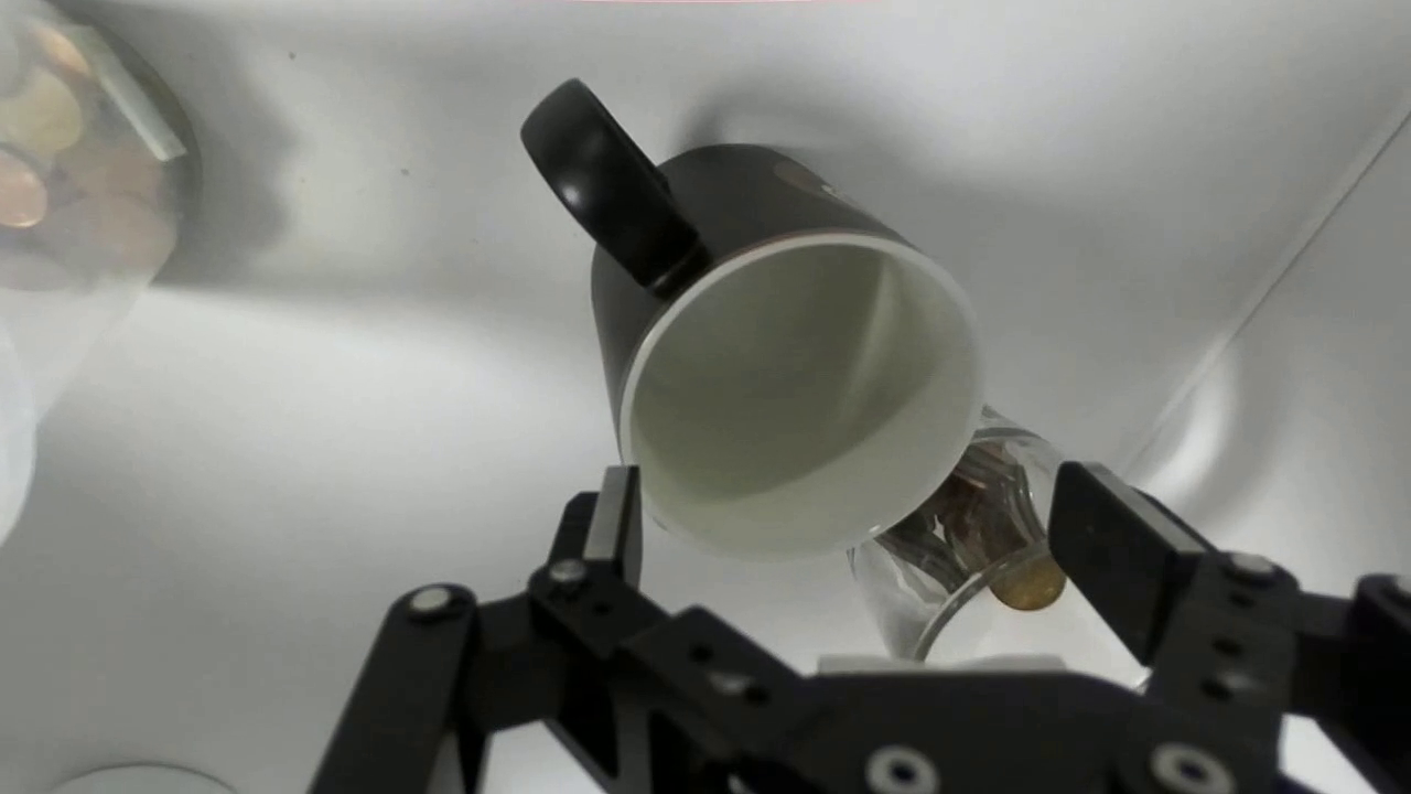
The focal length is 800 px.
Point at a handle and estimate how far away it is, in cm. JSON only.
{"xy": [604, 180], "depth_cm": 15.2}
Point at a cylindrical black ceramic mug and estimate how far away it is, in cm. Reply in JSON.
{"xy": [790, 356], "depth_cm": 25.0}
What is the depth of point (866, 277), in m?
0.23
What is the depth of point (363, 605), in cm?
29.9
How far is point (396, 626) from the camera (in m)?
0.10
